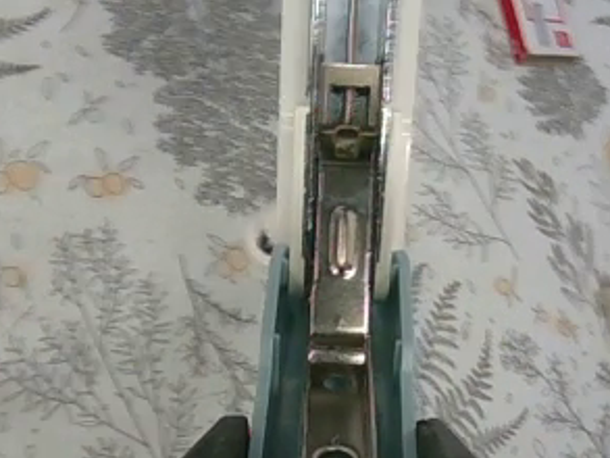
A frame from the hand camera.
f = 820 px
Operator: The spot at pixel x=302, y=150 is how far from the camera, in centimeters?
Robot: 17.3 centimeters
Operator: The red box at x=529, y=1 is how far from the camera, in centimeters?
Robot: 46.4 centimeters
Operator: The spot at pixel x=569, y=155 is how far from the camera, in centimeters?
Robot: 45.6 centimeters
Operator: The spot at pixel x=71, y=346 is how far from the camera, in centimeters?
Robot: 32.4 centimeters
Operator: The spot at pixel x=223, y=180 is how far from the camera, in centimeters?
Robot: 37.2 centimeters
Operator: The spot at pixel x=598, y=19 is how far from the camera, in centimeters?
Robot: 50.0 centimeters
